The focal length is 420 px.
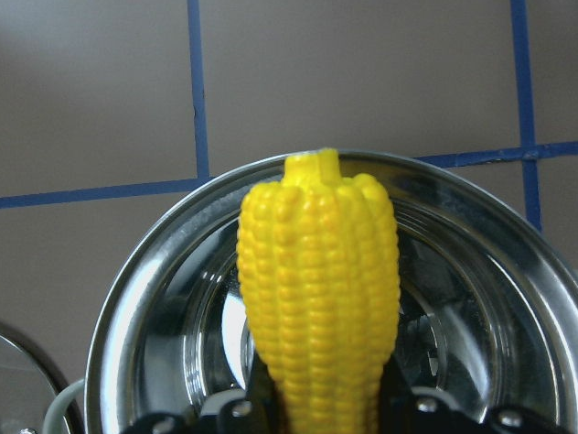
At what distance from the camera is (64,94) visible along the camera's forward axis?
0.365 m

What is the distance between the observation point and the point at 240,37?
1.117 feet

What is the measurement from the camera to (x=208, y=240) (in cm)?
22.6

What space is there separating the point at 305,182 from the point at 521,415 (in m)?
0.084

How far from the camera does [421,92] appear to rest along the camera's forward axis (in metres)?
0.317

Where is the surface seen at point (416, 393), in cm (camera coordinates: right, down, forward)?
(3.7, 5.1, 12.2)

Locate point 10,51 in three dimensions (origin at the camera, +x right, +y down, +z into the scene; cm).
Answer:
(-24.7, -14.7, 37.5)

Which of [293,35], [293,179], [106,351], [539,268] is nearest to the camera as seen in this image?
[293,179]

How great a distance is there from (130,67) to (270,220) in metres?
0.289

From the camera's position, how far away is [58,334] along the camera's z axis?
363 mm

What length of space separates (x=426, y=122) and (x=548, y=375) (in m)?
0.189

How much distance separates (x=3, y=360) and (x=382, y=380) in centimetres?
37.4

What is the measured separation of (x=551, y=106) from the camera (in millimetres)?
302

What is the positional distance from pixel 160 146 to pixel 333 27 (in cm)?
16.7

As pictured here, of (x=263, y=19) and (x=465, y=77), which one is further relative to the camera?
(x=263, y=19)

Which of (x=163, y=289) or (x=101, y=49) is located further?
(x=101, y=49)

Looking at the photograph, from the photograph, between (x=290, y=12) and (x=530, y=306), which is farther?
(x=290, y=12)

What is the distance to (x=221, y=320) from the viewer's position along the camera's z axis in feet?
0.928

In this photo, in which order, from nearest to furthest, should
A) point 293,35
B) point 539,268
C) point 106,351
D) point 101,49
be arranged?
point 539,268
point 106,351
point 293,35
point 101,49

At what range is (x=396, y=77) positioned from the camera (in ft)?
1.050

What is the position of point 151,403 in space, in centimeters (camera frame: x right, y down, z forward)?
(-7.4, 10.1, 22.9)

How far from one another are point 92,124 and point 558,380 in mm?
367

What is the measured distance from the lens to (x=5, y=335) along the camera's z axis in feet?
1.217
